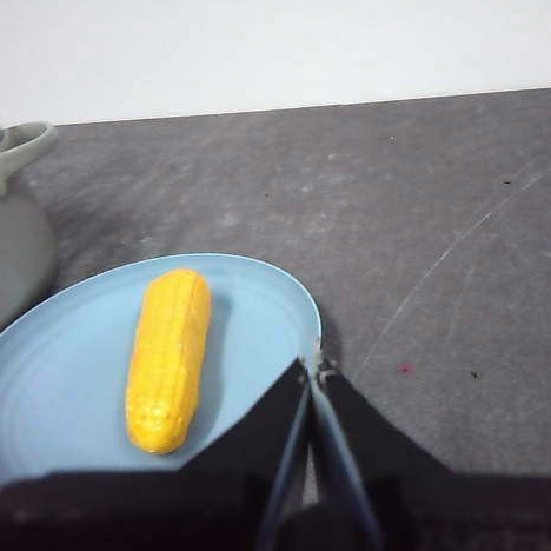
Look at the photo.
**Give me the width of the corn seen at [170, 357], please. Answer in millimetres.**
36 millimetres

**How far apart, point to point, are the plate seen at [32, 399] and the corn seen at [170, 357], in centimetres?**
9.4 centimetres

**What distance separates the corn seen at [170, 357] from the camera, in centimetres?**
27.2 centimetres

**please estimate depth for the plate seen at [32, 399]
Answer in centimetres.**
30.0 centimetres

